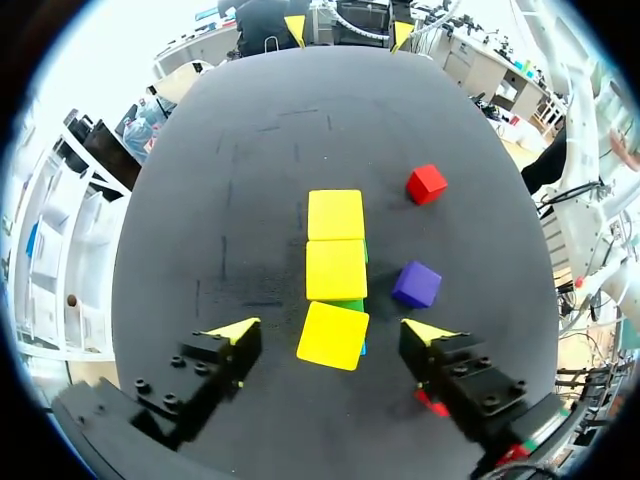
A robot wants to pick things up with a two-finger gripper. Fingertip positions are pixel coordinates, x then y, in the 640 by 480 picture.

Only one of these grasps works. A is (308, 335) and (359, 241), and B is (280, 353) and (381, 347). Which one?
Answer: B

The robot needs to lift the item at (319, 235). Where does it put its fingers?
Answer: [[294, 279], [375, 283]]

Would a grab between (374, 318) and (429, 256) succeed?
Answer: No

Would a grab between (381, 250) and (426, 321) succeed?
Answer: No

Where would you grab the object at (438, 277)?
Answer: [[387, 274], [434, 300]]

